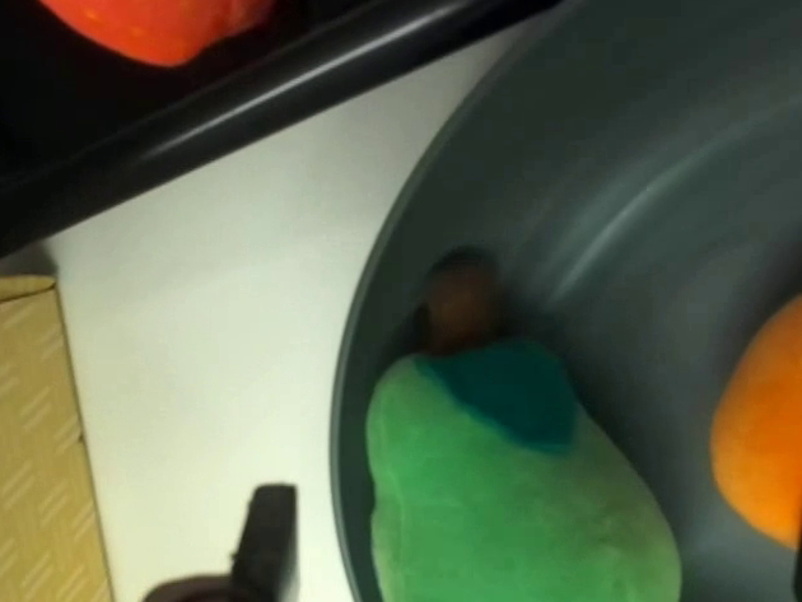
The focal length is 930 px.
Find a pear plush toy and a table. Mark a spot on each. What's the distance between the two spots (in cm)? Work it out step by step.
Pear plush toy: pixel (521, 547), depth ~ 15.8 cm
Table: pixel (197, 371), depth ~ 26.2 cm
Difference in the image plane ~ 8.1 cm
Depth difference = 26.2 - 15.8 = 10.4 cm
Straight-line distance = sqrt(difference in the image plane**2 + depth difference**2) = sqrt(8.1**2 + 10.4**2) = 13.2 cm
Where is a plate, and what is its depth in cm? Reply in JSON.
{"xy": [755, 153], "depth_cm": 16.1}
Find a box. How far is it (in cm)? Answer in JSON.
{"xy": [24, 446], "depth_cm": 26.3}
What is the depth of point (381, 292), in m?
0.177
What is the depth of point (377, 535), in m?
0.179
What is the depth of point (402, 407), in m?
0.174
